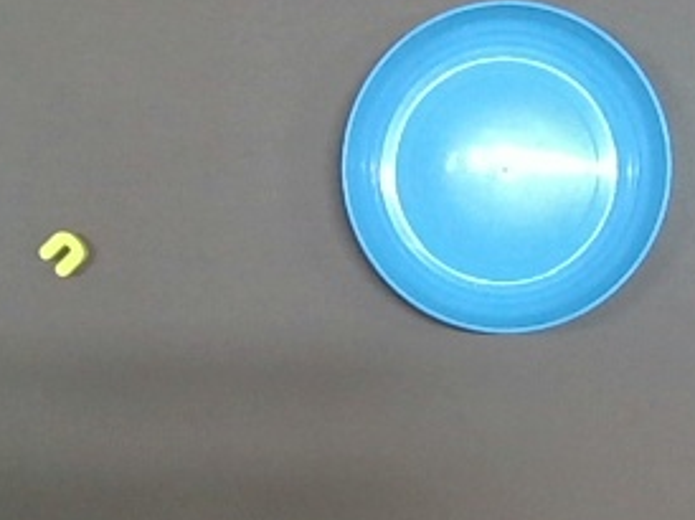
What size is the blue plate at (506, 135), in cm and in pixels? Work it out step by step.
Actual size ≈ 19.7 cm
Opposite edges: (507, 1), (507, 331)
Size in pixels = 331 - 1 = 330 px
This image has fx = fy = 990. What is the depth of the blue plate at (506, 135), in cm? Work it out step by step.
Depth = focal length × actual size / size in pixels = 990 × 19.7 / 330 = 59.1 cm
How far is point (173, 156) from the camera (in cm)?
60.7
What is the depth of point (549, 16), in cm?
58.5
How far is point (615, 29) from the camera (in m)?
0.603
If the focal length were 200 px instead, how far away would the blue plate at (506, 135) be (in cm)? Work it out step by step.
Depth = focal length × actual size / size in pixels = 200 × 19.7 / 330 = 11.9 cm
